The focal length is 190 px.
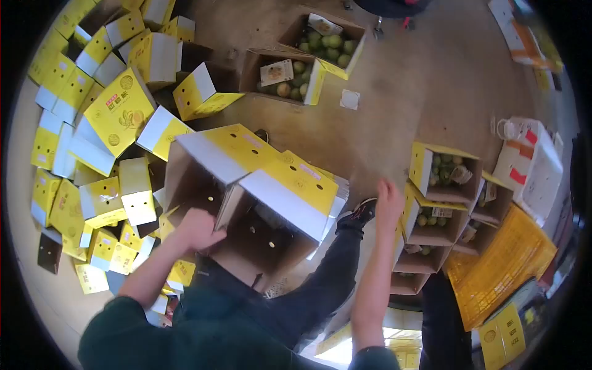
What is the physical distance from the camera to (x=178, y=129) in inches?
25.24

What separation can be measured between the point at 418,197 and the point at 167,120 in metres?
1.06

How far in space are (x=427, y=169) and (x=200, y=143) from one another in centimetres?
75.3

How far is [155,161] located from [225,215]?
2.551 ft

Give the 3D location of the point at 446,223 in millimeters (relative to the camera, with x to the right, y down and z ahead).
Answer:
(730, 207, 689)

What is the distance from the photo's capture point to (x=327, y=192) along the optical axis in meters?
0.47

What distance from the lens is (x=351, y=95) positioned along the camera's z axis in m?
0.79

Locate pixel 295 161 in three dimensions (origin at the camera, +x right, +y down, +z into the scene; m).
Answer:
(-0.004, -0.054, 0.510)

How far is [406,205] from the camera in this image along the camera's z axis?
2.577 ft

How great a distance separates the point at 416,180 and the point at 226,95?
3.123 ft

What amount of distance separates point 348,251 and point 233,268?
1.542 feet

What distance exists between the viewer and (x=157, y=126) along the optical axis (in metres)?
0.56

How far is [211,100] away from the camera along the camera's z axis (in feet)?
2.46

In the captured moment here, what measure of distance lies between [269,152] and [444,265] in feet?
3.86

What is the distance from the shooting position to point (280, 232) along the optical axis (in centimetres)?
63.8

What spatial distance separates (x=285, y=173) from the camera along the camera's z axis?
42.8 centimetres

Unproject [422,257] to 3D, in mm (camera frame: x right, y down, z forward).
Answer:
(680, 413, 794)

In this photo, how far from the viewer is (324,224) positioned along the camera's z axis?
35.7cm
